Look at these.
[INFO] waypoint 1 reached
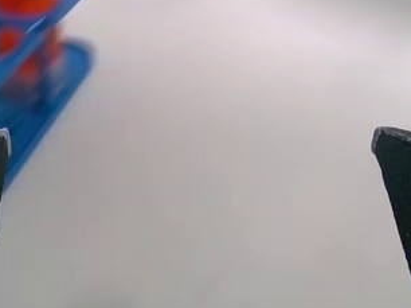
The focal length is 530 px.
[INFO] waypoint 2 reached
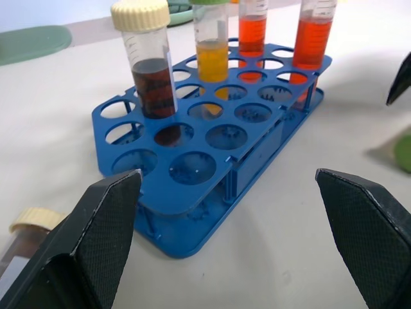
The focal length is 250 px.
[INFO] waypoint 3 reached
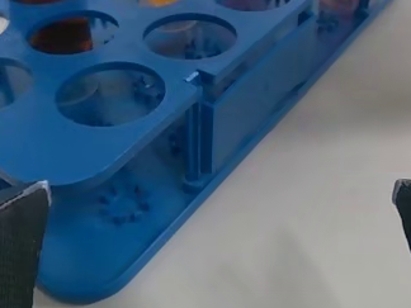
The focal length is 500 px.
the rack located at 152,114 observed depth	120 millimeters
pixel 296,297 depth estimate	135 millimeters
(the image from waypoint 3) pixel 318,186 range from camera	165 millimeters
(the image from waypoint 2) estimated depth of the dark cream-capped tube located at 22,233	141 millimeters
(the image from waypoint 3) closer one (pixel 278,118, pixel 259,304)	pixel 259,304
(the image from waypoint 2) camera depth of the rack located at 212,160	155 millimeters
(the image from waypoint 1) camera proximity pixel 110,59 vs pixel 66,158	pixel 66,158
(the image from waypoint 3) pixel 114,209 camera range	152 millimeters
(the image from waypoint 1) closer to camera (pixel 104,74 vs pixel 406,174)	pixel 406,174
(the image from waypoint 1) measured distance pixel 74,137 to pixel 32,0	57 millimeters
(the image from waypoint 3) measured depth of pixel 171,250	145 millimeters
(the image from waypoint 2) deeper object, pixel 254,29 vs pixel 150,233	pixel 254,29
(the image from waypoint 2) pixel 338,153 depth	214 millimeters
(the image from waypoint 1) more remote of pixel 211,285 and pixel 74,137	pixel 74,137
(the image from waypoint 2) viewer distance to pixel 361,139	224 millimeters
